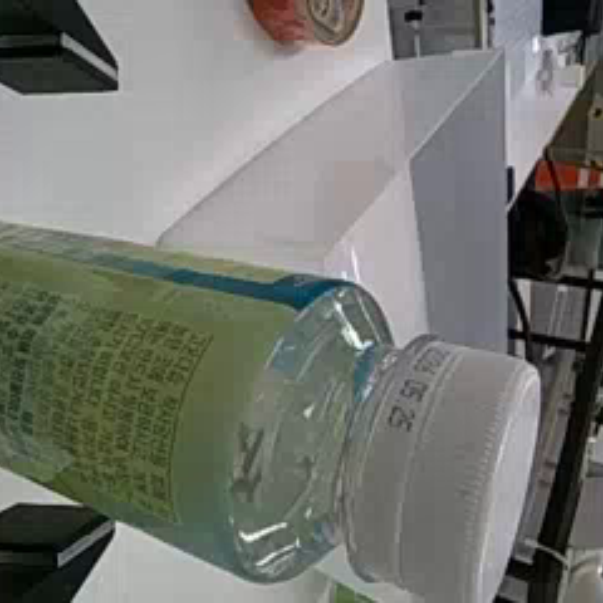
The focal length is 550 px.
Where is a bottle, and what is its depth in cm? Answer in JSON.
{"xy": [194, 388], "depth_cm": 8.2}
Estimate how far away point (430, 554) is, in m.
0.080
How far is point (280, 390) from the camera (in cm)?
8.3
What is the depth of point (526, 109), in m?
1.263
